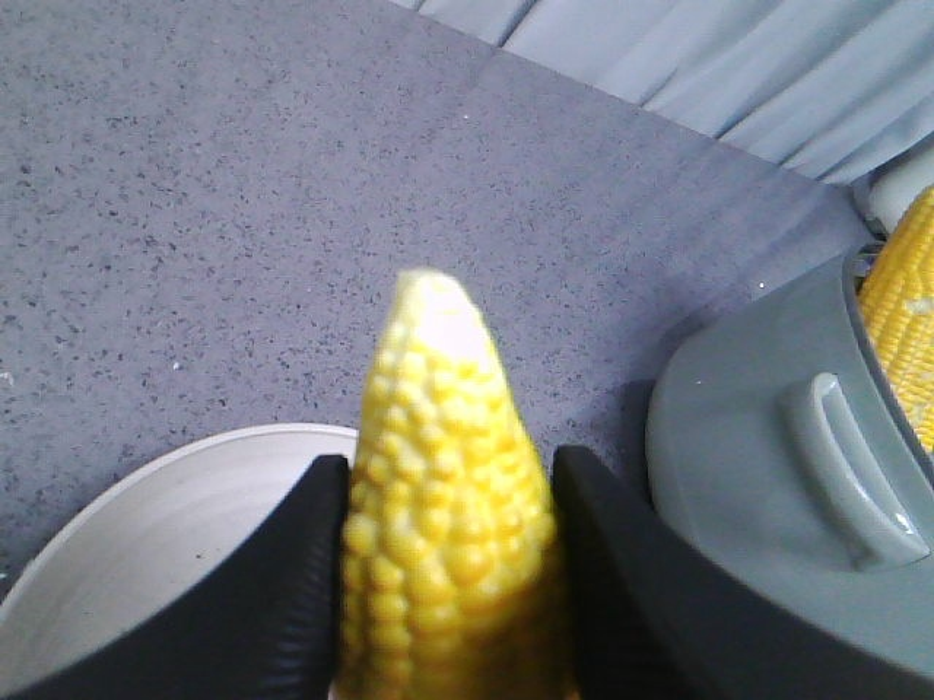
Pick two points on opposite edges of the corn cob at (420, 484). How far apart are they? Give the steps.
Actual size ≈ 2.8 cm
Opposite edges: (352, 484), (547, 484)
Apparent size = 547 - 352 = 195 px
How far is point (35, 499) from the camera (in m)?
0.22
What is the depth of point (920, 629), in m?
0.26
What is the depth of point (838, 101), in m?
0.78
